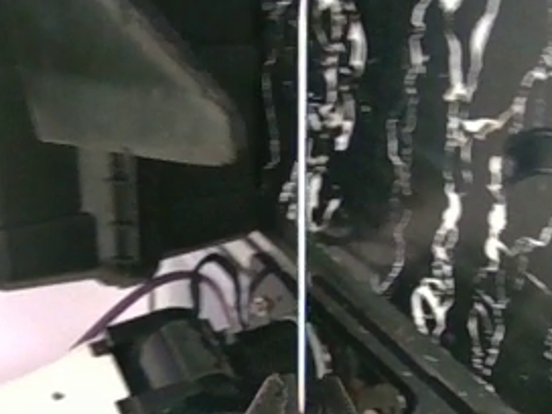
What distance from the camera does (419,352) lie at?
500 millimetres

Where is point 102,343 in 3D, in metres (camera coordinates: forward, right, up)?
(0.528, -0.103, -0.083)

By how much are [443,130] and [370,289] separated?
123mm

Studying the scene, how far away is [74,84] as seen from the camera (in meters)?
0.226

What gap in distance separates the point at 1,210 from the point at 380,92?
24.8cm

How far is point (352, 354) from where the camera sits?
0.562 m

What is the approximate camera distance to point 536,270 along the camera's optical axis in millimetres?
405

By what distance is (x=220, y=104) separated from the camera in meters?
0.200

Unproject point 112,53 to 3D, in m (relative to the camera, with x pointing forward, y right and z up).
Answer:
(0.213, -0.038, 0.036)

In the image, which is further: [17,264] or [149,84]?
[17,264]

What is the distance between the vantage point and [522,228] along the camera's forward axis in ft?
1.340

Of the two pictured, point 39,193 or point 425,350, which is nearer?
point 425,350

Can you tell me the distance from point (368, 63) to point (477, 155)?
0.100m

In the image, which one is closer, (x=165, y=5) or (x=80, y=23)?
(x=80, y=23)

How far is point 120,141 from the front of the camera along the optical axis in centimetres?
22.3

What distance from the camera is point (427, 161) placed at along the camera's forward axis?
46.5 cm

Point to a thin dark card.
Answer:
[301, 187]

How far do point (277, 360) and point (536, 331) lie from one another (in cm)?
19.7
